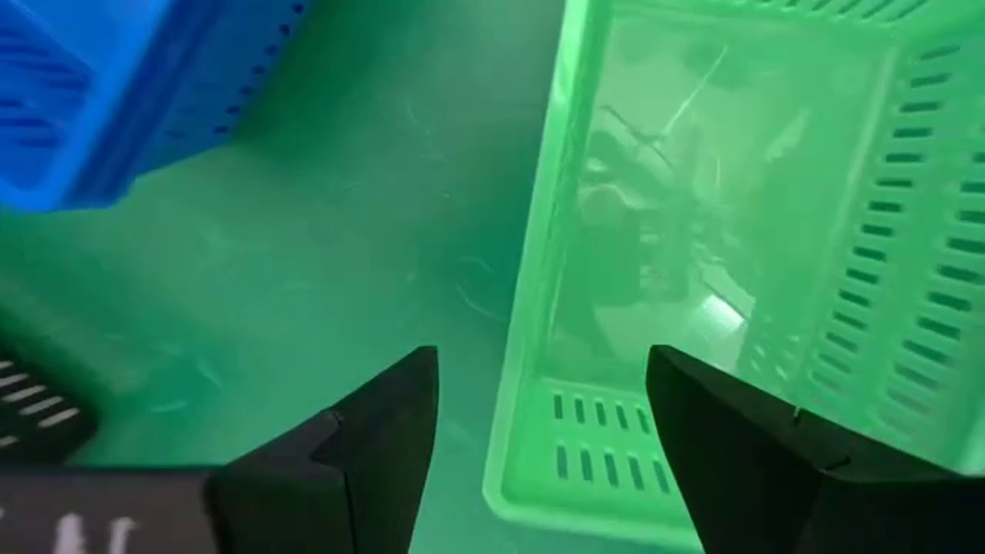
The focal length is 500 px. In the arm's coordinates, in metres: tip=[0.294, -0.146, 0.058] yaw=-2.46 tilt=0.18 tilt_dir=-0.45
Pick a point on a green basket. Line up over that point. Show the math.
Green basket: at (757, 230)
Where the gripper would land: (541, 349)
Offset right in the image: about 0.070 m
Offset up in the image: about 0.024 m
Image right, in the arm's axes = (cos(yaw), sin(yaw)) = (cos(-2.46), sin(-2.46)) = (-0.777, -0.630)
Image up, in the arm's axes = (-sin(yaw), cos(yaw)) = (0.630, -0.777)
Move = offset right * image right + offset up * image up = 0.070 * (-0.777, -0.630) + 0.024 * (0.630, -0.777) = (-0.039, -0.063) m
Target = tip + move = (0.294, -0.146) + (-0.039, -0.063) = (0.255, -0.209) m
Length of the move = sqrt((-0.039)^2 + (-0.063)^2) = 0.074 m
Lined up to begin with (within 0.02 m)? 0.074 >= 0.02, so no
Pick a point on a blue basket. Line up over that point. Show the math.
Blue basket: at (131, 76)
Where the gripper would land: (541, 349)
Offset right in the image: about -0.077 m
Offset up in the image: about 0.059 m
Image right, in the arm's axes = (cos(yaw), sin(yaw)) = (cos(-2.46), sin(-2.46)) = (-0.777, -0.630)
Image up, in the arm's axes = (-sin(yaw), cos(yaw)) = (0.630, -0.777)
Move = offset right * image right + offset up * image up = -0.077 * (-0.777, -0.630) + 0.059 * (0.630, -0.777) = (0.097, 0.003) m
Target = tip + move = (0.294, -0.146) + (0.097, 0.003) = (0.391, -0.143) m
Length of the move = sqrt(0.097^2 + 0.003^2) = 0.097 m
Lined up to begin with (within 0.02 m)? 0.097 >= 0.02, so no
